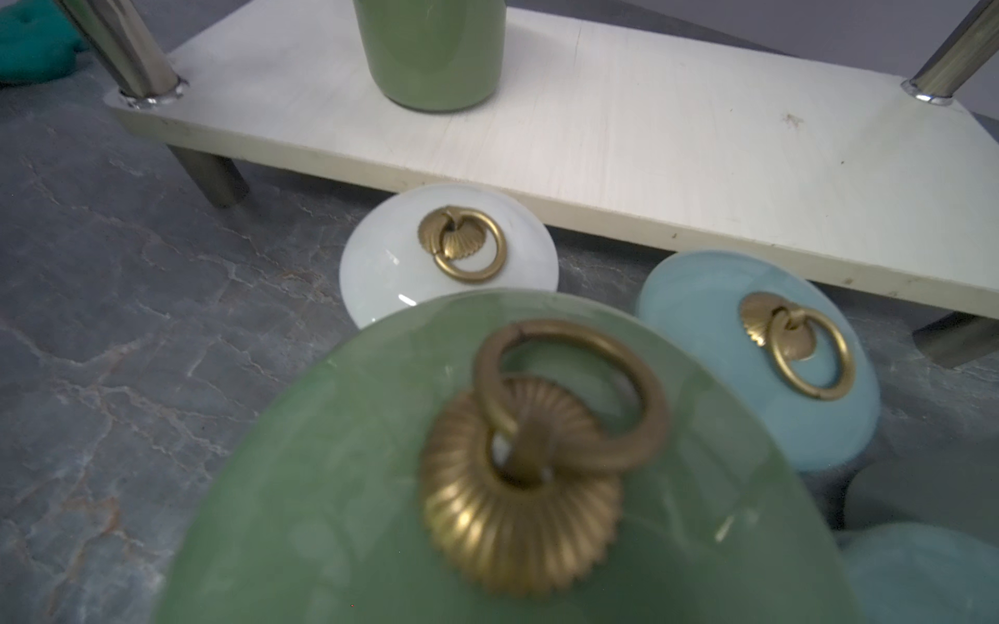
Prompt: Compute the displacement from the fingertips to the shelved glossy pale-blue ceramic canister @ (747, 317) in the end-effector frame. Report lengths in mm. Reply in plain English.
Response: Approximately 73 mm right, 37 mm up and 31 mm forward.

Prompt: In this image, how far are the gripper's fingertips from the olive green tea canister @ (432, 42)? Report lengths in mm. Reply in plain English.
Response: The gap is 179 mm.

